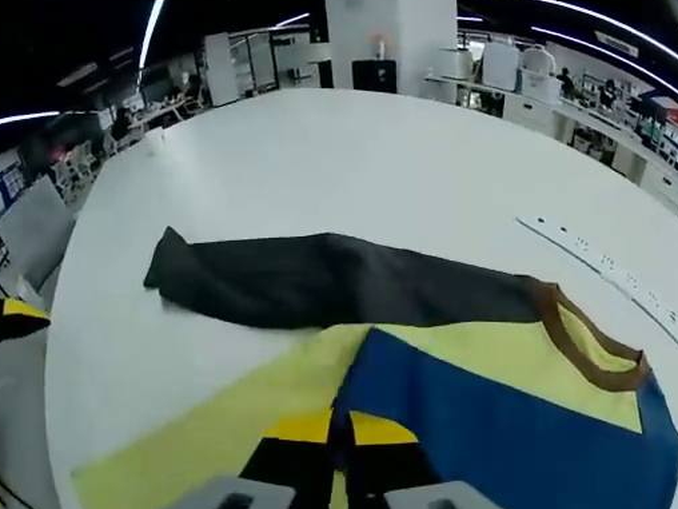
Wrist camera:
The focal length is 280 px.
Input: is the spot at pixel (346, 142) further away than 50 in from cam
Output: no
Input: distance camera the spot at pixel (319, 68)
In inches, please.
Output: about 111.0 in
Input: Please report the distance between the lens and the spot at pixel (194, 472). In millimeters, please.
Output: about 117 mm
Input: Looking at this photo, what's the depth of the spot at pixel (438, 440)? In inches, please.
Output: about 4.9 in
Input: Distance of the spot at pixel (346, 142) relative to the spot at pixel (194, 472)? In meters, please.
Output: about 0.545 m
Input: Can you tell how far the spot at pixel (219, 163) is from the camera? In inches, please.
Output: about 20.0 in
